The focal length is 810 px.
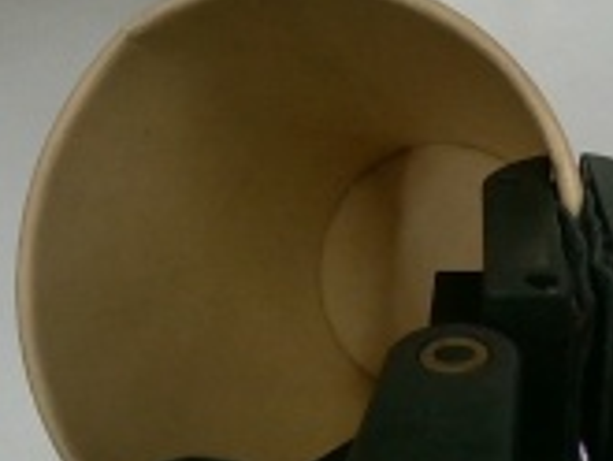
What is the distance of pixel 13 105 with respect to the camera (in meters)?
0.241

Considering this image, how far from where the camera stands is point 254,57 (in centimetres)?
13.5

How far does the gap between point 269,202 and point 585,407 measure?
0.106m

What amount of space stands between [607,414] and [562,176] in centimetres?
3.1

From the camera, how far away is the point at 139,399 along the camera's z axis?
13.4 cm

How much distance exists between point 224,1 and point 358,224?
0.299ft

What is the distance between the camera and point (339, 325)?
0.195 metres

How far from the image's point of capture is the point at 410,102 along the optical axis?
0.163 meters

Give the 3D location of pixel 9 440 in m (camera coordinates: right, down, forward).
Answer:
(-0.074, 0.054, 0.230)

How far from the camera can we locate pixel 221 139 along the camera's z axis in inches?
6.10

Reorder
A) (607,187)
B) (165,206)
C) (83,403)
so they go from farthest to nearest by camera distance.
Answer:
(165,206), (83,403), (607,187)

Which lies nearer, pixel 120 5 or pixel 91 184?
pixel 91 184

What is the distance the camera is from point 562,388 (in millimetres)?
78

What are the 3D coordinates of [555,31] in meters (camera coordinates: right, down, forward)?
(0.063, -0.051, 0.197)

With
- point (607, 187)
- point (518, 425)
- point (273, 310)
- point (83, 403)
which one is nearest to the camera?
point (518, 425)

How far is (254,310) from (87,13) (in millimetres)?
109

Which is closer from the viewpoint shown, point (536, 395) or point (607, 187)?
point (536, 395)

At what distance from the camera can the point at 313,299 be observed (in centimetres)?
19.3

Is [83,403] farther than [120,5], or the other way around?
[120,5]

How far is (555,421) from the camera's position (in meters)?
0.078

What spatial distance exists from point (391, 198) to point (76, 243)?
8.5 centimetres

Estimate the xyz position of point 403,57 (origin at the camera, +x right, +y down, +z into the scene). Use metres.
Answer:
(0.016, -0.029, 0.133)

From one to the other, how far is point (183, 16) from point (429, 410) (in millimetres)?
70
